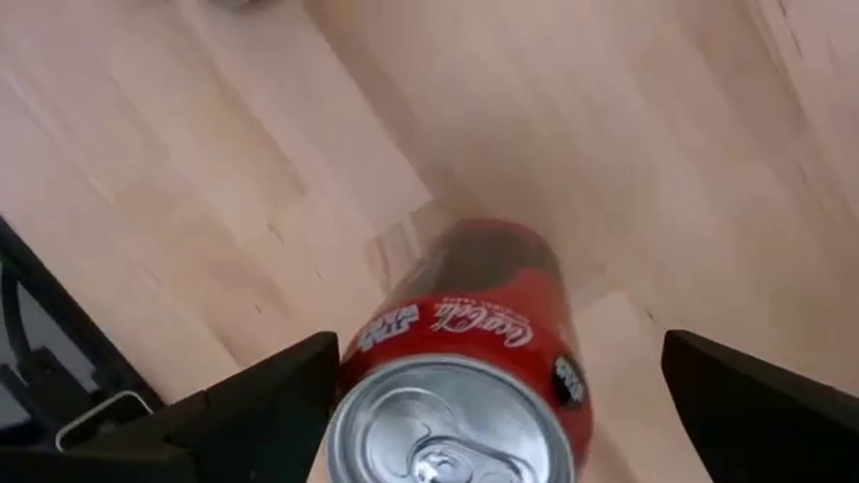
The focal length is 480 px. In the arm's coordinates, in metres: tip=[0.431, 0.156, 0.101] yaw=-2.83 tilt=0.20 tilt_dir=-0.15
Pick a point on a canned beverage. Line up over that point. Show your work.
Canned beverage: pixel (460, 433)
Going straight down, the gripper lands at: (506, 347)
Error right in the image ≈ -0.007 m
Error up in the image ≈ -0.011 m
Image right, in the arm's axes = (cos(yaw), sin(yaw)) = (cos(-2.83), sin(-2.83)) = (-0.952, -0.307)
Image up, in the arm's axes = (-sin(yaw), cos(yaw)) = (0.307, -0.952)
Move = error right × image right + error up × image up = -0.007 × (-0.952, -0.307) + (-0.011) × (0.307, -0.952) = (0.003, 0.013) m
Target = tip + move = (0.431, 0.156) + (0.003, 0.013) = (0.434, 0.169) m
Distance to move = √(0.003² + 0.013²) = 0.013 m
Lined up before the move (within 0.02 m)? 0.013 < 0.02, so yes
